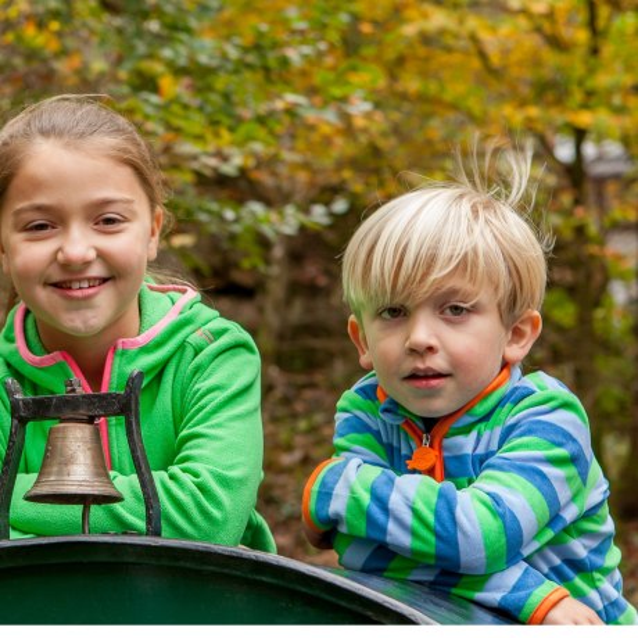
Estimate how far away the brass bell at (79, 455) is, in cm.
210.2
